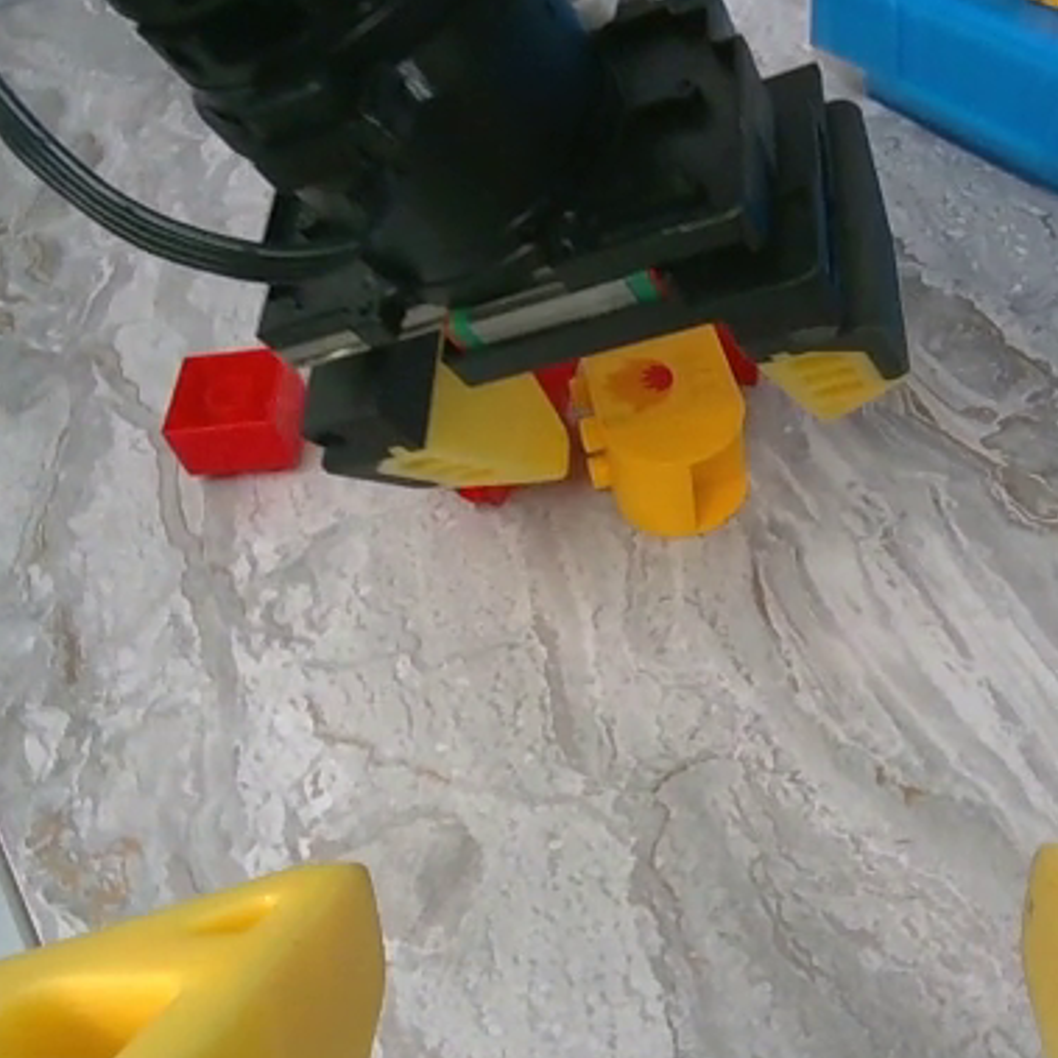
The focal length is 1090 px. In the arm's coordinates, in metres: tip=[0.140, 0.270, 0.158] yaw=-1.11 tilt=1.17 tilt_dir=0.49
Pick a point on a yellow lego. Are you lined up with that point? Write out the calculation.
Yellow lego: pixel (671, 475)
Where the gripper would land, going straight down: below the picture
Error right in the picture: about -0.012 m
Error up in the picture: about 0.151 m
Picture right, in the arm's axes = (cos(yaw), sin(yaw)) = (cos(-1.11), sin(-1.11)) = (0.445, -0.896)
Picture up, in the arm's axes = (-sin(yaw), cos(yaw)) = (0.896, 0.445)
Move = error right * picture right + error up * picture up = -0.012 * (0.445, -0.896) + 0.151 * (0.896, 0.445) = (0.130, 0.078) m
New position = tip + move = (0.140, 0.270) + (0.130, 0.078) = (0.270, 0.348) m
Distance to move = sqrt(0.130^2 + 0.078^2) = 0.152 m
Lined up (within 0.02 m)? 0.152 >= 0.02, so no
